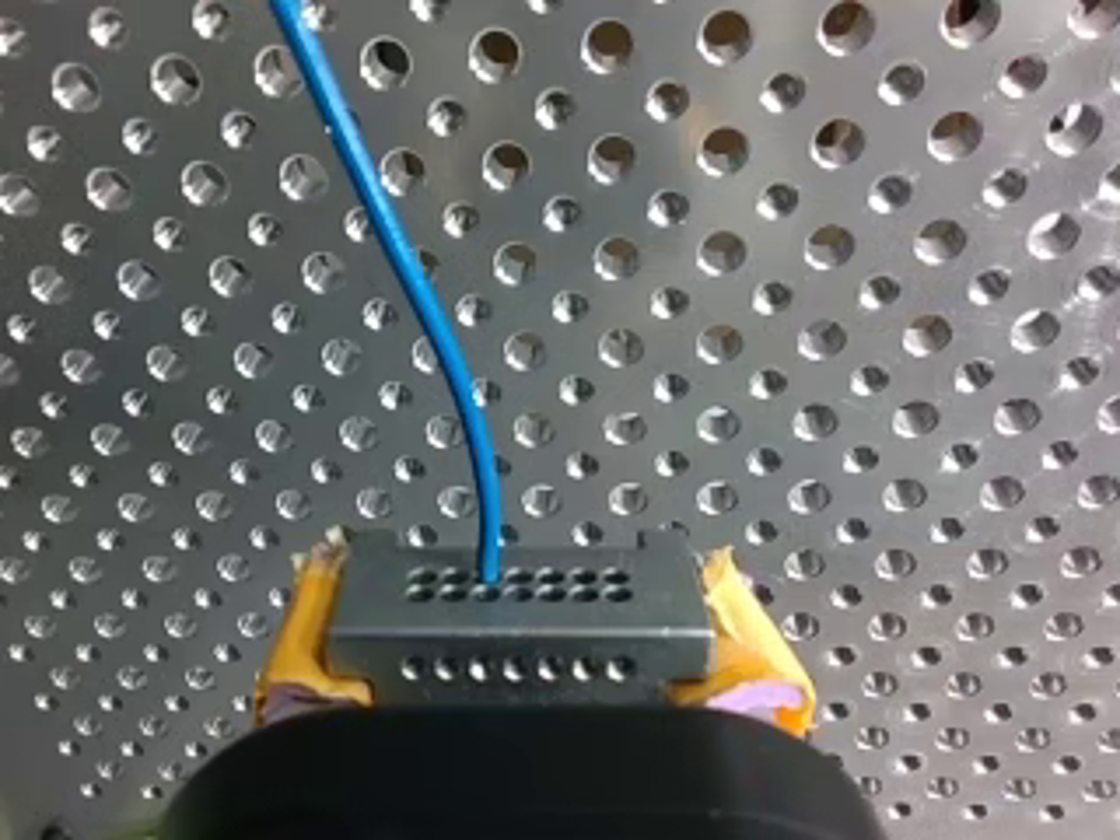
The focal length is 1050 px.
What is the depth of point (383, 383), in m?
0.231
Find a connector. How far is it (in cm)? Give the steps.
Position in the image: (516, 642)
Endpoints: (334, 616), (708, 616)
Apparent size = 708 - 334 = 374 px
Actual size ≈ 4.1 cm
Distance from the camera = focal length * actual size / apparent size = 1050 * 4.1 / 374 = 11.5 cm
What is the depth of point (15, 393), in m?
0.243
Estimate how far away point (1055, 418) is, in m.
0.219
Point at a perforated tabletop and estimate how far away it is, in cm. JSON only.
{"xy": [890, 351], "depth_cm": 21.4}
